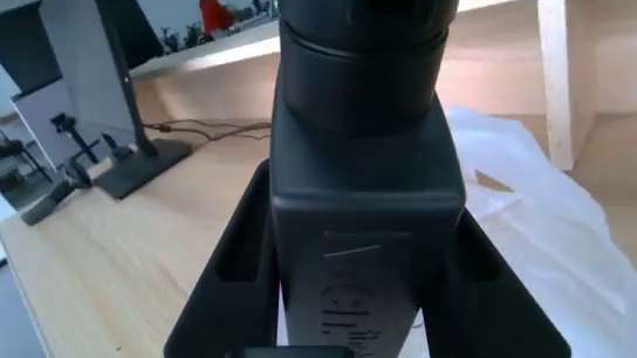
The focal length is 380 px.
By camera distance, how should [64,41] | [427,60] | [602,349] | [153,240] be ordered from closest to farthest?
[427,60], [602,349], [153,240], [64,41]

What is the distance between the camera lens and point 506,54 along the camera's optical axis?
0.418 m

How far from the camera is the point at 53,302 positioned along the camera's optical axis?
0.478m

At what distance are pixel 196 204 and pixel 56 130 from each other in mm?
891

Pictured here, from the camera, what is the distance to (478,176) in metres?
0.259

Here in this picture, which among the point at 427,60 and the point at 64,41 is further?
the point at 64,41

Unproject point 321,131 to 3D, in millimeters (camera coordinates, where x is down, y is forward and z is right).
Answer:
(-9, 73, 1)

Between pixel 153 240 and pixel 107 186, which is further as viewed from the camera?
pixel 107 186

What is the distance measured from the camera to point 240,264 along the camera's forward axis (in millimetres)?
85

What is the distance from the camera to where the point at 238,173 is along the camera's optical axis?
61.0cm

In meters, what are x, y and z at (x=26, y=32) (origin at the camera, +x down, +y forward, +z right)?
(-1.042, 2.688, -2.070)

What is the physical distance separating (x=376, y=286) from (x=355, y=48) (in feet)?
0.167

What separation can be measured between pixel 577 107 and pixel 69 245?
2.287ft

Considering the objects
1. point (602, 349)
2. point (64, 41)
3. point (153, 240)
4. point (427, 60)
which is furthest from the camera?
point (64, 41)

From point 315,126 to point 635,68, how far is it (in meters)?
0.421

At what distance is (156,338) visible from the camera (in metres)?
0.360

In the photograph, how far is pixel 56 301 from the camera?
1.564 ft

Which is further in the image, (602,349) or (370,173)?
(602,349)

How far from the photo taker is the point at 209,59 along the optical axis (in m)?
0.593

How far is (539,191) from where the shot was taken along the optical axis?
217mm

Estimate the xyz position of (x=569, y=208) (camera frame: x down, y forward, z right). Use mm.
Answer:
(16, 206, 135)

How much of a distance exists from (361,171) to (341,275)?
25 millimetres

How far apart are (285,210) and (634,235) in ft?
1.029
